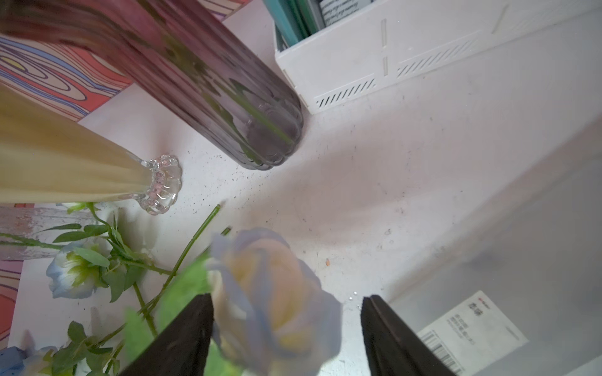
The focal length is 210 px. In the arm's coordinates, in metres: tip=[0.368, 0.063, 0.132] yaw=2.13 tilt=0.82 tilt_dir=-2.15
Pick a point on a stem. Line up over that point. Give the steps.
Stem: at (136, 289)
Where the gripper would land: (344, 275)
Gap right in the picture ≈ -0.325 m
Gap up in the picture ≈ -0.036 m
Picture right, in the arm's axes = (cos(yaw), sin(yaw)) = (cos(2.13), sin(2.13)) = (-0.531, 0.848)
Picture up, in the arm's axes = (-sin(yaw), cos(yaw)) = (-0.848, -0.531)
Move = gap right * picture right + gap up * picture up = -0.325 * (-0.531, 0.848) + (-0.036) * (-0.848, -0.531) = (0.203, -0.256) m
Target = tip + move = (0.368, 0.063) + (0.203, -0.256) = (0.571, -0.193) m
Distance to move = sqrt(0.203^2 + (-0.256)^2) = 0.327 m
Lined up before moving (within 0.02 m)? 0.327 >= 0.02, so no
